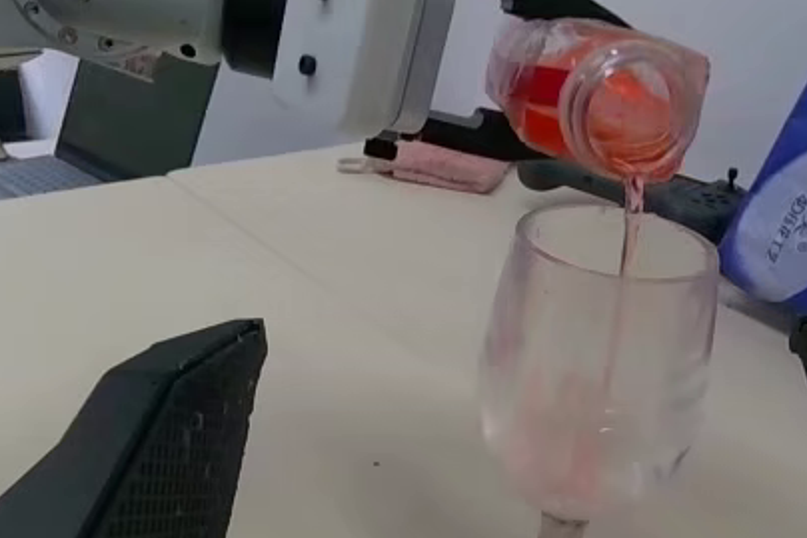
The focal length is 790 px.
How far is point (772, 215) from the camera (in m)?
0.545
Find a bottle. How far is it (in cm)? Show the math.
Location: (596, 95)
Edges: (571, 158), (615, 27)
Size in pixels = √((615 − 571)² + (158 − 27)²) = 138 px
Real size ≈ 4.1 cm
Distance from the camera = focal length × real size ÷ size in pixels = 790 × 4.1 ÷ 138 = 23.5 cm
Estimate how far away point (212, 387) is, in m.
0.083
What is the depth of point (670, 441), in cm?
23.1
